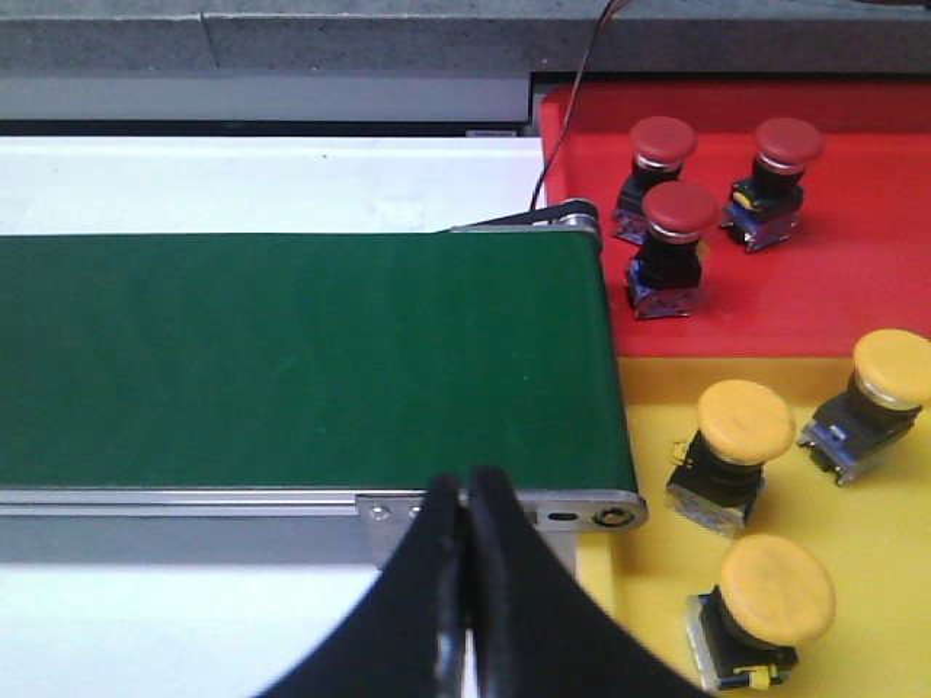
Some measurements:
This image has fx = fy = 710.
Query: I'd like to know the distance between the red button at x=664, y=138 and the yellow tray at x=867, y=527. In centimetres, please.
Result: Roughly 22.7 cm.
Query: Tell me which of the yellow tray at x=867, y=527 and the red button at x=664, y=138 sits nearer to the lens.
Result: The yellow tray.
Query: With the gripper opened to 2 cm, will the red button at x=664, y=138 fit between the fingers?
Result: No.
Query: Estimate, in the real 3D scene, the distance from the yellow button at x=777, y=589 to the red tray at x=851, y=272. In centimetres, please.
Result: Roughly 27.0 cm.
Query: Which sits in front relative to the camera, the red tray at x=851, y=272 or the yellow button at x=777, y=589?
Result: The yellow button.
